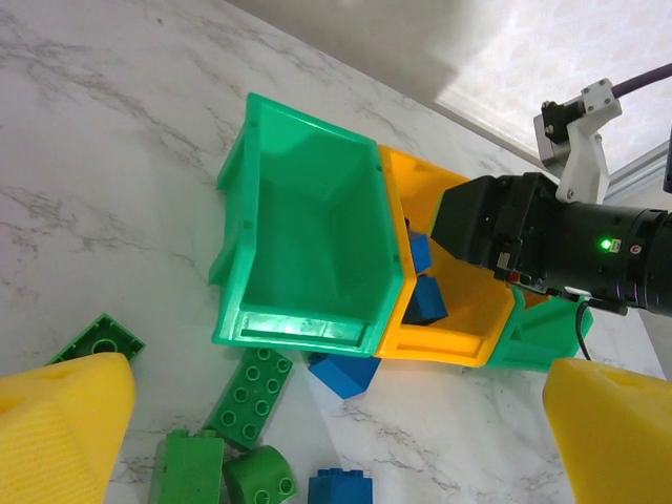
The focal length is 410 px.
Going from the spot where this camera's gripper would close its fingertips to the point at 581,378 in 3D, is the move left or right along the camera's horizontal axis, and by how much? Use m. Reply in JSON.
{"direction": "right", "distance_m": 0.051}

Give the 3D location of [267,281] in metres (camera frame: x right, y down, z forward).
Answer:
(-0.054, 0.025, 0.328)

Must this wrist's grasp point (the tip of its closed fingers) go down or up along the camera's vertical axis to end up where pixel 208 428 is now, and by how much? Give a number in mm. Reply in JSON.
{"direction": "down", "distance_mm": 78}

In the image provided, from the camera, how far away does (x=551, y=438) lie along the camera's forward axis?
42.0 cm

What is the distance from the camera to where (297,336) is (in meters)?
0.277

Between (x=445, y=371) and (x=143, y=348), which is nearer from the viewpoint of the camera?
(x=143, y=348)

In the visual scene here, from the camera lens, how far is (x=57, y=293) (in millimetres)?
254

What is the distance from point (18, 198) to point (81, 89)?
0.372 ft

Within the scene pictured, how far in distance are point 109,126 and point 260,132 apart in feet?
0.400

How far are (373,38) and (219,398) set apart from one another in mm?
488

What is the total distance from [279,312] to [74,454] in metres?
0.192

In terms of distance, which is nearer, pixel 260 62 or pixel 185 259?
pixel 185 259

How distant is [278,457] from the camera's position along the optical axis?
0.832 feet

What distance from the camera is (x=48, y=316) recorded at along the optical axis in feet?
0.807

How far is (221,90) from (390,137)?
0.712 feet

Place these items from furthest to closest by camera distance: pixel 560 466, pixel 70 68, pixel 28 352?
1. pixel 560 466
2. pixel 70 68
3. pixel 28 352

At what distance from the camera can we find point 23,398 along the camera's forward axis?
0.227 feet

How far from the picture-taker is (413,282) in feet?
0.973

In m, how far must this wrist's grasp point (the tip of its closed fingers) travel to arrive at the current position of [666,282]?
0.192

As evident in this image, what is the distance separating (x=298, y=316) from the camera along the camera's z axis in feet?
0.888

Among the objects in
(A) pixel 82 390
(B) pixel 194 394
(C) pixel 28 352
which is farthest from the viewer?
(B) pixel 194 394

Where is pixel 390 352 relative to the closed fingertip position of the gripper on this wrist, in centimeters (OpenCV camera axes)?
(4.1, 4.8, 21.6)

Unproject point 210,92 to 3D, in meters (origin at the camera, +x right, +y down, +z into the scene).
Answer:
(-0.121, -0.153, 0.398)

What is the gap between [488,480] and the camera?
1.163 feet

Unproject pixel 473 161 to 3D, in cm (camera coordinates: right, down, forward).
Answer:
(20.5, -13.2, 60.6)

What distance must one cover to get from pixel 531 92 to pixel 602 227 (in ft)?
1.586

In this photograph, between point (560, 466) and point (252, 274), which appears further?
point (560, 466)
